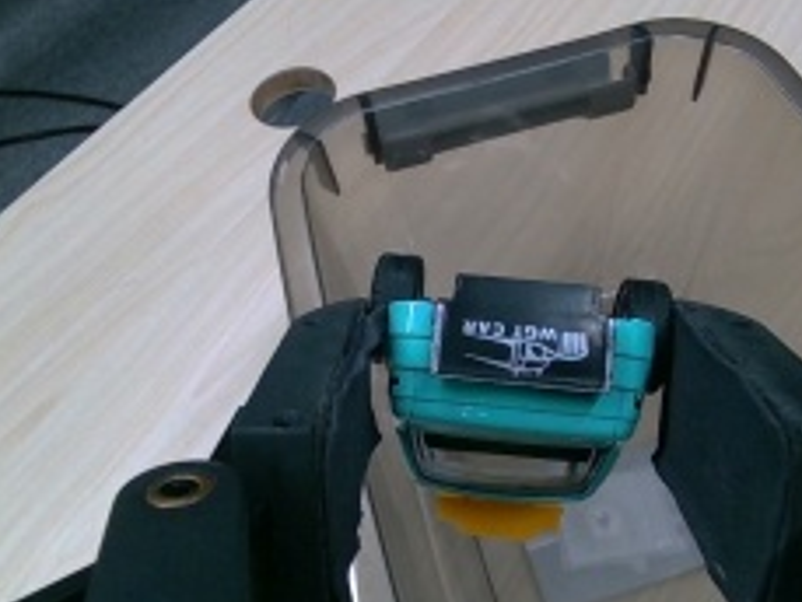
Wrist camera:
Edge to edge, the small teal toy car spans 3.5 cm.
